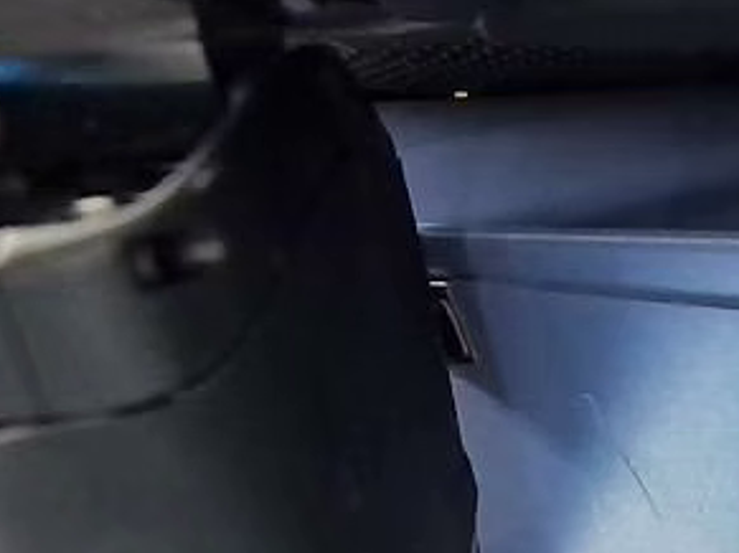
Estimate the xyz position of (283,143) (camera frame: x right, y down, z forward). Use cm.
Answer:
(-0.5, -0.9, 5.2)

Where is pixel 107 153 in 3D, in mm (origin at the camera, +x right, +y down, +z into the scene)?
(-17, -8, 54)

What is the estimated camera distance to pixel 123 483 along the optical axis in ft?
0.165

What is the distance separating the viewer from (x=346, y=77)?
0.062m

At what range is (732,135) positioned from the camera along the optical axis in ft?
0.233

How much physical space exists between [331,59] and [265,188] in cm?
1.6

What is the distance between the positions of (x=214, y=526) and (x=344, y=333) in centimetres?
1.5

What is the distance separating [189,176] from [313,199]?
1.1cm

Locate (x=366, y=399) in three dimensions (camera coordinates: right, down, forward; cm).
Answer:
(0.0, 1.0, 6.1)

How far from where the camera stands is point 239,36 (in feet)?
0.177

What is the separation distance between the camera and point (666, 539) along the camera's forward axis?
0.078m

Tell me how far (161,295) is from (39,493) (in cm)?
1.6

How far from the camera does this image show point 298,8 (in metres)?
0.060

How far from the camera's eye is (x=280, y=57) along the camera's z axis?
0.181ft

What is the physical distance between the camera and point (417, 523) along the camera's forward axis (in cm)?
7.0

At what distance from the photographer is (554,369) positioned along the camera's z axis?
0.074 metres
